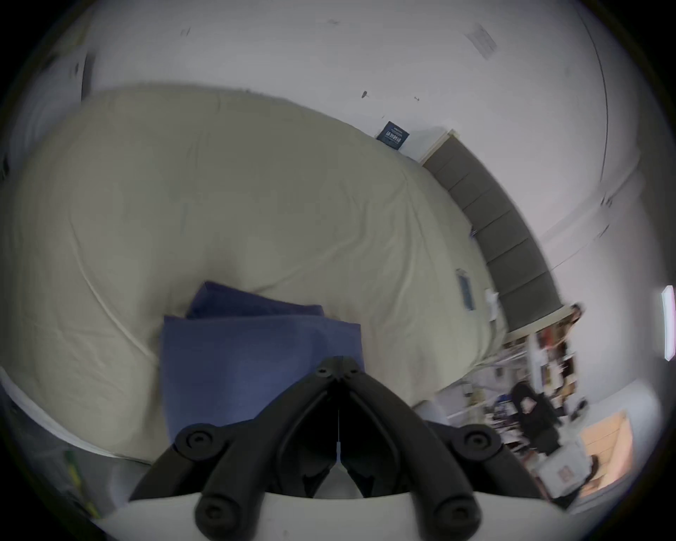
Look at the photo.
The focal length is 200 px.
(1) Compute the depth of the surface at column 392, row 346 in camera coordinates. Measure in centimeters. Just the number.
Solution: 35.4
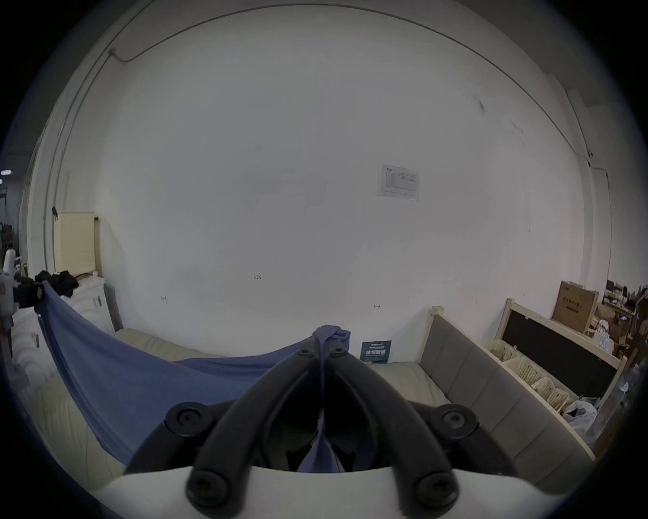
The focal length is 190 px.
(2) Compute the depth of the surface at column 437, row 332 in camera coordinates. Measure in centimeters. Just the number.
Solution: 83.7
